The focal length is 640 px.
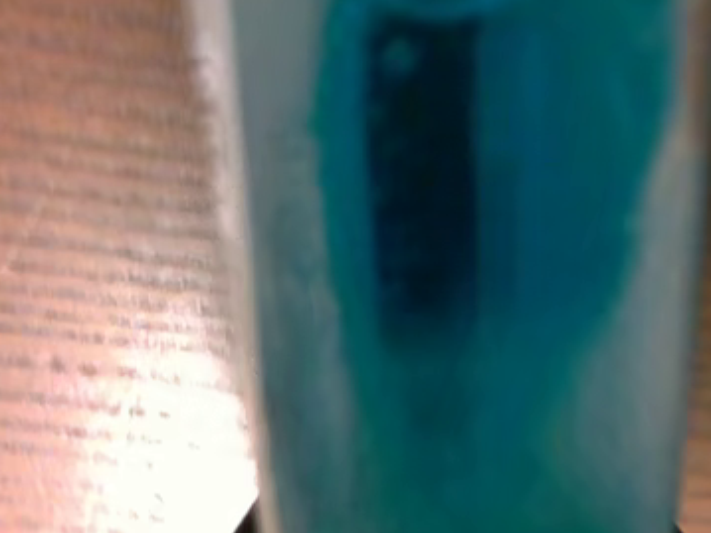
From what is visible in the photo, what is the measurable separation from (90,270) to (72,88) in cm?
2.6

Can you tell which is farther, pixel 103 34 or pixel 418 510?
pixel 103 34

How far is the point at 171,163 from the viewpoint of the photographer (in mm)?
94

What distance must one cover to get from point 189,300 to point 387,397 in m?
0.047

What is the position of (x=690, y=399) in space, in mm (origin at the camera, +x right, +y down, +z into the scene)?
(55, 22, 99)

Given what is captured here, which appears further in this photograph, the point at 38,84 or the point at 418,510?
the point at 38,84

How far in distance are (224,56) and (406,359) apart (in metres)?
0.051

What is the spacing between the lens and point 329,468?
0.064 m

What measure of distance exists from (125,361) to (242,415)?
0.77 inches

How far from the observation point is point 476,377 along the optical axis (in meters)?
0.062

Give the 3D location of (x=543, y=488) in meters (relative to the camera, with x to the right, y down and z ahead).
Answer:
(0.018, 0.022, 0.061)

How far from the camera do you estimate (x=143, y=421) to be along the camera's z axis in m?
0.105

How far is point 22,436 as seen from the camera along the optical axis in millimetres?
107

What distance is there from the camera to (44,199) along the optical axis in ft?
0.317

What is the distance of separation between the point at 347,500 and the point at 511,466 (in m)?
0.016

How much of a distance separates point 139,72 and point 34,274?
3.4cm

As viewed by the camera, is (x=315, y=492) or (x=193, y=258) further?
(x=193, y=258)

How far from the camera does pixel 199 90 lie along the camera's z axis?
0.301 ft

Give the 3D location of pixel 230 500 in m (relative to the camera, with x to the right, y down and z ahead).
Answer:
(-0.020, 0.039, 0.108)

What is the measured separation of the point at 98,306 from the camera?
10.0 cm

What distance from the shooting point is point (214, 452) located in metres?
0.106
